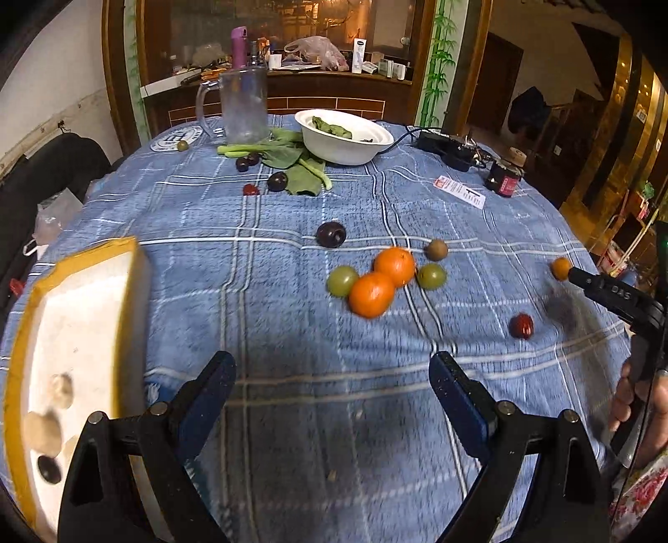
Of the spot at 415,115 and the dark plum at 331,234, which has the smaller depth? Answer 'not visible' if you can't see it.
dark plum at 331,234
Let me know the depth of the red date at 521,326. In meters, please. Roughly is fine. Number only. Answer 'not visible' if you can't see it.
0.18
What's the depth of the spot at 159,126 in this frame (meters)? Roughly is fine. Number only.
0.87
